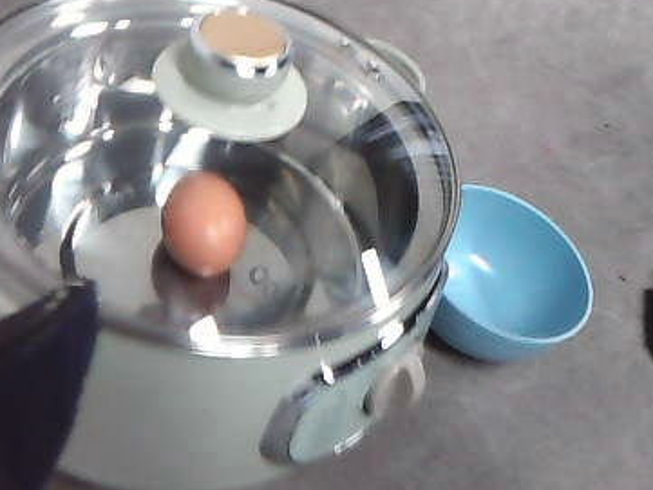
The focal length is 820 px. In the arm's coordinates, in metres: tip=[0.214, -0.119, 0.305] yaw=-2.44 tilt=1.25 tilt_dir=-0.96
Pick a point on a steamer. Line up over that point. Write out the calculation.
Steamer: pixel (172, 245)
Where the gripper would land: below the image
Offset right in the image ~ -0.044 m
Offset up in the image ~ 0.199 m
Image right, in the arm's axes = (cos(yaw), sin(yaw)) = (cos(-2.44), sin(-2.44)) = (-0.764, -0.645)
Image up, in the arm's axes = (-sin(yaw), cos(yaw)) = (0.645, -0.764)
Move = offset right * image right + offset up * image up = -0.044 * (-0.764, -0.645) + 0.199 * (0.645, -0.764) = (0.162, -0.124) m
Goal = tip + move = (0.214, -0.119) + (0.162, -0.124) = (0.376, -0.243) m
Distance to move = sqrt(0.162**2 + (-0.124)**2) = 0.204 m
Lined up before the move (within 0.02 m)? 0.204 >= 0.02, so no
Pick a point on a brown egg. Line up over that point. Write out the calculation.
Brown egg: pixel (203, 221)
Where the gripper would land: below the image
Offset right in the image ~ -0.031 m
Offset up in the image ~ 0.205 m
Image right, in the arm's axes = (cos(yaw), sin(yaw)) = (cos(-2.44), sin(-2.44)) = (-0.764, -0.645)
Image up, in the arm's axes = (-sin(yaw), cos(yaw)) = (0.645, -0.764)
Move = offset right * image right + offset up * image up = -0.031 * (-0.764, -0.645) + 0.205 * (0.645, -0.764) = (0.156, -0.137) m
Goal = tip + move = (0.214, -0.119) + (0.156, -0.137) = (0.370, -0.256) m
Distance to move = sqrt(0.156**2 + (-0.137)**2) = 0.208 m
Lined up before the move (within 0.02 m)? 0.208 >= 0.02, so no
